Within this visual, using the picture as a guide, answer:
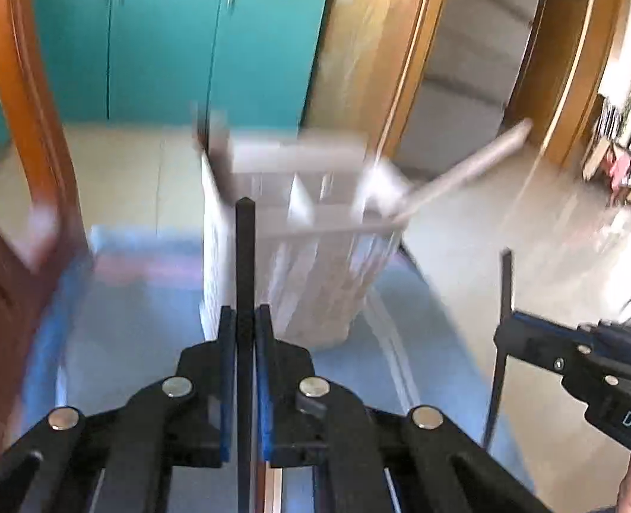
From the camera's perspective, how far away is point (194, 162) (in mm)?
1331

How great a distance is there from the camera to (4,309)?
16.3 cm

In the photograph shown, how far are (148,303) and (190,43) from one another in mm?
1258

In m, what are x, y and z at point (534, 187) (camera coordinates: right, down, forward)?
(1.700, -0.472, 2.386)

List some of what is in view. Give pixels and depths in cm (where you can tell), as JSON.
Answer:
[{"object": "white slotted utensil caddy", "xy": [306, 260], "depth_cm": 23.6}, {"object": "black chopstick", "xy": [245, 272], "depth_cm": 12.2}, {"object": "pale utensil handle", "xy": [466, 171]}]

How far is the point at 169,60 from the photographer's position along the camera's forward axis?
1.182m

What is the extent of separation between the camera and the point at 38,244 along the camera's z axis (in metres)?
0.208

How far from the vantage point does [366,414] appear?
0.244ft

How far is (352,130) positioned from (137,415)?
46.81 inches

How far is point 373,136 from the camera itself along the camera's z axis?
1.033 m

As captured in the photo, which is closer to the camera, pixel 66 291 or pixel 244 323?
pixel 244 323

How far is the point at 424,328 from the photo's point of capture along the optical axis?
0.360 meters

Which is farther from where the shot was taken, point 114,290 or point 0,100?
point 114,290

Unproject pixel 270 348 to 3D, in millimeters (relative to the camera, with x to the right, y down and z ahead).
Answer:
(-12, 26, 100)

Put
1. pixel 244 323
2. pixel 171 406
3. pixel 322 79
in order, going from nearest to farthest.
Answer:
1. pixel 171 406
2. pixel 244 323
3. pixel 322 79

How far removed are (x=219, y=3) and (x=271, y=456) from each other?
1.448m

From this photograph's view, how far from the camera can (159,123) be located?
4.447 ft

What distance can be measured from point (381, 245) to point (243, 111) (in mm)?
1374
